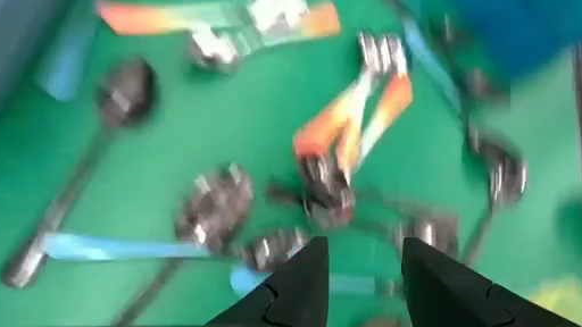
Q: With sorted(objs, key=lambda o: -o.x), would the handle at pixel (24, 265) appear after or before a detection at the image's centre column?
[A] before
[B] after
A: [B]
Q: Seen from the wrist camera, if the handle were carried over to a box held by the gripper, which way would the handle move, left or right?
[A] left
[B] right
A: [B]
